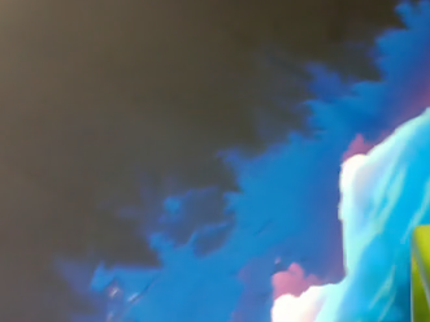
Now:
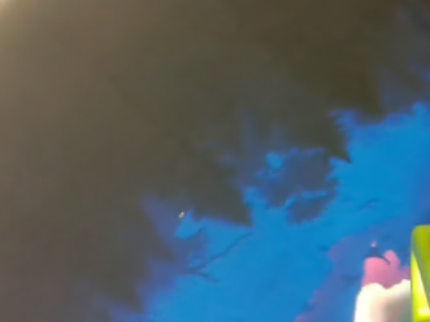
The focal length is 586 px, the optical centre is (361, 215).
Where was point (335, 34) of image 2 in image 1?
[207, 86]
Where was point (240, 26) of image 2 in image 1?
[120, 93]
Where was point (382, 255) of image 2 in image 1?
[287, 268]
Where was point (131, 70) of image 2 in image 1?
[24, 148]
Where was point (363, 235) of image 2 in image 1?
[266, 254]
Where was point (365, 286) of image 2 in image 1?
[277, 299]
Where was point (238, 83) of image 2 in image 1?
[126, 142]
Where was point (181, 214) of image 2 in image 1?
[95, 269]
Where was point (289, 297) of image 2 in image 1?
out of view
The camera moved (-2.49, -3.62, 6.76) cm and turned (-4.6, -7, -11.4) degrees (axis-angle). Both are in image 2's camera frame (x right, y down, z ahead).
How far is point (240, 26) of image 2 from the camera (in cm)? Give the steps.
Match in image 1: (120, 93)
Lens distortion: small
Corrected for the turn = (120, 93) rotated by (4.6, 7, 11.4) degrees = (228, 11)
Disparity in y = 11 − 26 = -15 px
Pixels from centre = 11 − 215 = -204 px
Depth = (focal length × move down − pixels from centre × move ahead) ÷ disparity = (586 × (-3.62) − (-204) × 6.76) ÷ (-15) = (-2121.32 − (-1379.04)) ÷ (-15) = -742.28 ÷ (-15) = 49.5 cm
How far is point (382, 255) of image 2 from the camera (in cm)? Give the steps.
Match in image 1: (287, 268)
Lens distortion: small
Corrected for the turn = (287, 268) rotated by (4.6, 7, 11.4) degrees = (354, 212)
Disparity in y = 212 − 255 = -43 px
Pixels from centre = 212 − 215 = -3 px
Depth = (focal length × move down − pixels from centre × move ahead) ÷ disparity = (586 × (-3.62) − (-3) × 6.76) ÷ (-43) = (-2121.32 − (-20.28)) ÷ (-43) = -2101.04 ÷ (-43) = 48.9 cm
